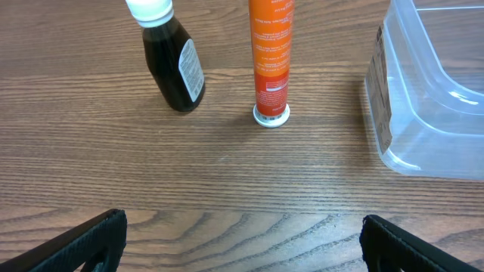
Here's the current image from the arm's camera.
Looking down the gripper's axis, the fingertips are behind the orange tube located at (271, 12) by 8.4 cm.
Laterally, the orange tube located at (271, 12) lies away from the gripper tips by 1.6 cm to the right.
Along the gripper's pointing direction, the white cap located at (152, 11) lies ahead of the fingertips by 11.8 cm.
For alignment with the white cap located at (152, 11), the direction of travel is left.
